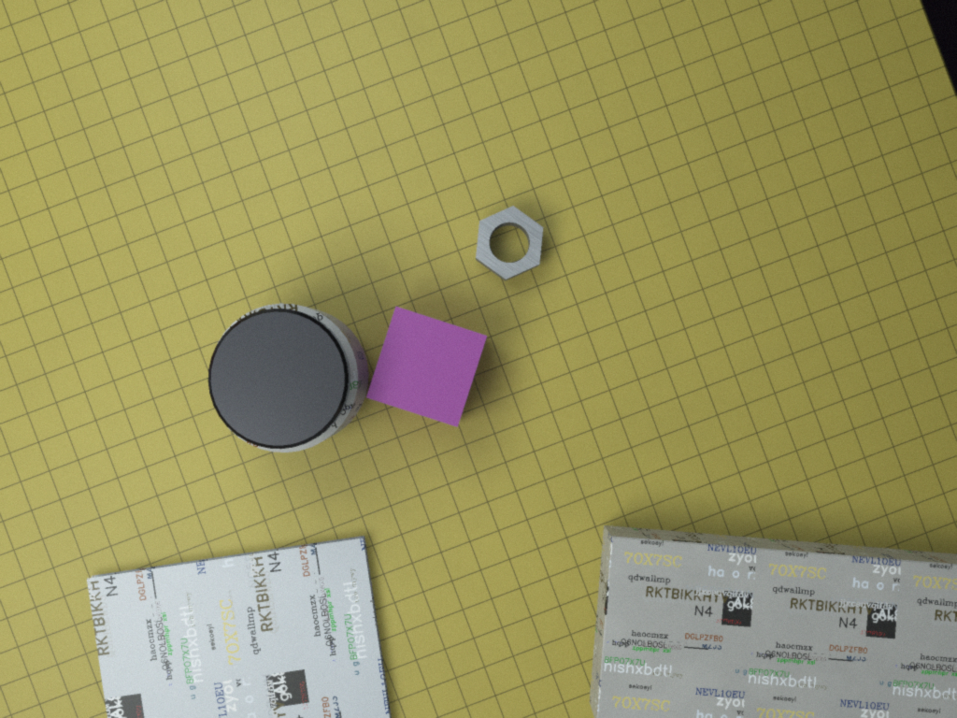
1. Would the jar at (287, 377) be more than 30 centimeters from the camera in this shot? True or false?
true
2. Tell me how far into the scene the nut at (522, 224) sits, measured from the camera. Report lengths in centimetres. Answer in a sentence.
From the lens, the nut at (522, 224) is about 76.2 centimeters away.
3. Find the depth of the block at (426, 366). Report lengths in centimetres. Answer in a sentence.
From the lens, the block at (426, 366) is about 72.8 centimeters away.
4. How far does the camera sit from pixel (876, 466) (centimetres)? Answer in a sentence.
From the lens, pixel (876, 466) is about 78.3 centimeters away.
